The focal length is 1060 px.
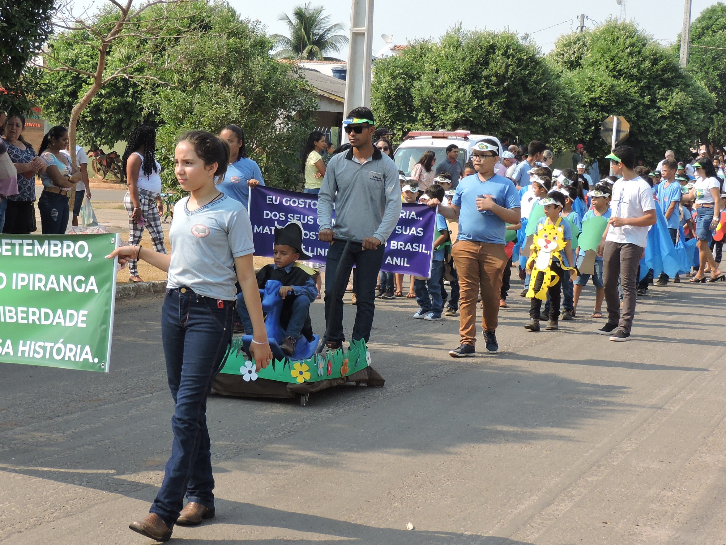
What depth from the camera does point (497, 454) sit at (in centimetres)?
698

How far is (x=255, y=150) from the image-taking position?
78.5 feet

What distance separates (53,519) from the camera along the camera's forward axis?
17.1 feet

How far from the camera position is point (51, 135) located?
12.1 m

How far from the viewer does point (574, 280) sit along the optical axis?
14499 mm

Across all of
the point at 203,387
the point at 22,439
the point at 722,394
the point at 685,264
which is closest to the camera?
the point at 203,387

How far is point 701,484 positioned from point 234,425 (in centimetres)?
303

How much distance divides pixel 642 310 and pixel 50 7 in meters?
8.66

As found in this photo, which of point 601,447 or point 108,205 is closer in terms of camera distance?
point 601,447

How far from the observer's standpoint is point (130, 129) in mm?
39516

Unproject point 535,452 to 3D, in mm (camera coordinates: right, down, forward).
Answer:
(1135, 1184, 7109)

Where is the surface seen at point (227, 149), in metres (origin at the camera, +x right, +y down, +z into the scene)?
(-0.68, -0.62, 5.27)

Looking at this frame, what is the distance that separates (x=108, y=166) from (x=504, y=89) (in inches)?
847

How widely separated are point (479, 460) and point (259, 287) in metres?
2.52

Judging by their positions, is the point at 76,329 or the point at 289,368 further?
the point at 289,368

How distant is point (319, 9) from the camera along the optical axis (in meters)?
65.6

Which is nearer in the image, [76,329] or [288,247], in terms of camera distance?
[76,329]

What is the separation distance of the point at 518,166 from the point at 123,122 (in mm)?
24352

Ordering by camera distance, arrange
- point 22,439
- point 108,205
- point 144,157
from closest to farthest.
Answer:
point 22,439
point 144,157
point 108,205

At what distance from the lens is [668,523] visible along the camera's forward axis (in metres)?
5.84

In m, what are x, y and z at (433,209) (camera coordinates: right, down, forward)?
(0.74, -0.68, 11.42)

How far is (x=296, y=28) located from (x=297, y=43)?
924 mm

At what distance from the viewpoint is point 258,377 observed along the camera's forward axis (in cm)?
797
